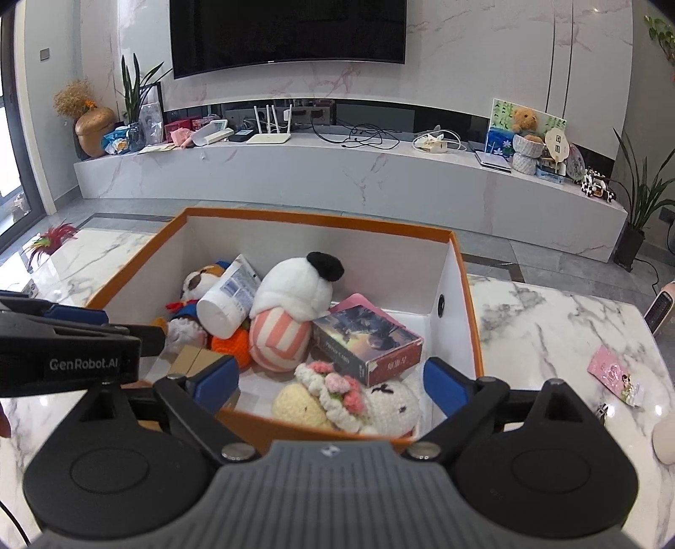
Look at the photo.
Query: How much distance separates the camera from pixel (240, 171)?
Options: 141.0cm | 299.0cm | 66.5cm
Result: 141.0cm
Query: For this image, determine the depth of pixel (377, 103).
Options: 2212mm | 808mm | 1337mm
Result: 1337mm
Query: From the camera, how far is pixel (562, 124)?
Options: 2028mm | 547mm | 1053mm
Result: 1053mm
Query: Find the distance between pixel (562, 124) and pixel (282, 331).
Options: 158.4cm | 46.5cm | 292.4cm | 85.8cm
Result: 158.4cm
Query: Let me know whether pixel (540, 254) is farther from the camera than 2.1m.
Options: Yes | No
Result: No
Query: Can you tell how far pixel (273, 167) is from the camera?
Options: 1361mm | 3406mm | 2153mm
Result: 1361mm
